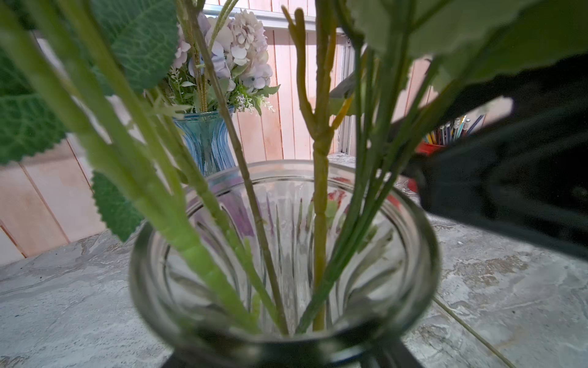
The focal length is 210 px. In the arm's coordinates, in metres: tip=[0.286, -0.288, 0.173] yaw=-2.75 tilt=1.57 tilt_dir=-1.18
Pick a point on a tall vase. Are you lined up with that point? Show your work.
Tall vase: at (203, 127)
Spot straight below the gripper: below the image
Error right in the image: about -0.114 m
Error up in the image: about 0.224 m
Image right, in the arm's axes = (cos(yaw), sin(yaw)) = (cos(-2.75), sin(-2.75)) = (-0.924, -0.382)
Image up, in the arm's axes = (-sin(yaw), cos(yaw)) = (0.382, -0.924)
Move = error right * image right + error up * image up = -0.114 * (-0.924, -0.382) + 0.224 * (0.382, -0.924) = (0.191, -0.163) m
Goal = tip + move = (0.286, -0.288) + (0.191, -0.163) = (0.477, -0.451) m
Length of the move = sqrt(0.191^2 + (-0.163)^2) = 0.251 m
Lined up (within 0.02 m)? 0.251 >= 0.02, so no
